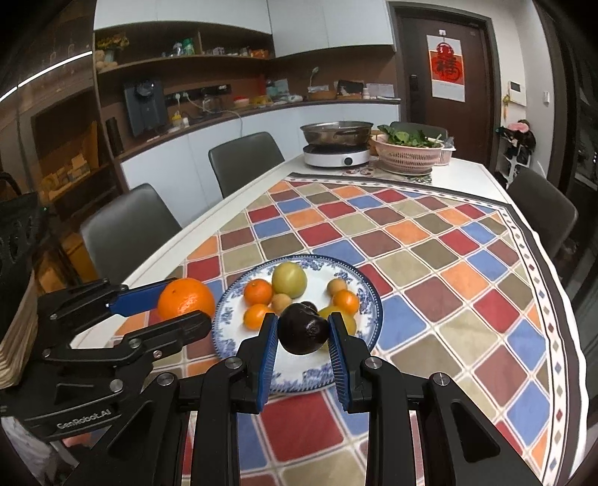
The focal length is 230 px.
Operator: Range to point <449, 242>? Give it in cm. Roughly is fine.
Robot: 37 cm
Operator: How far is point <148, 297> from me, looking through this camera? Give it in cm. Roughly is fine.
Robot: 14 cm
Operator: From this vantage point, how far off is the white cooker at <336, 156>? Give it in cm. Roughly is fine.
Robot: 68 cm
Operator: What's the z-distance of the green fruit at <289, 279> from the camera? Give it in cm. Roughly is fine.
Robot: 29 cm
